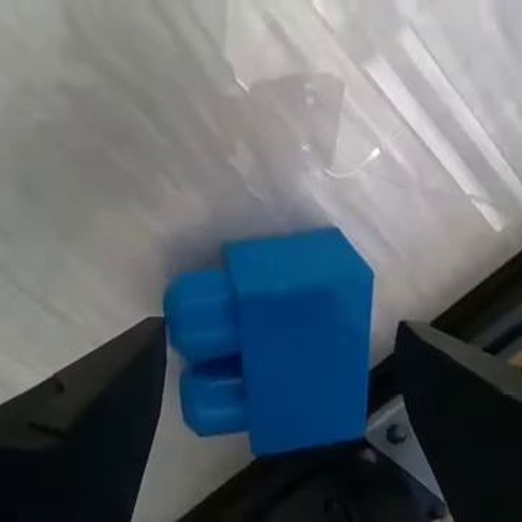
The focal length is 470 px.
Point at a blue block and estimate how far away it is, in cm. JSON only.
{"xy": [268, 318], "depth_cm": 12.9}
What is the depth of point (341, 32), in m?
0.130
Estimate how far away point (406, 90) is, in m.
0.140
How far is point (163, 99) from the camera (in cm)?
13.1
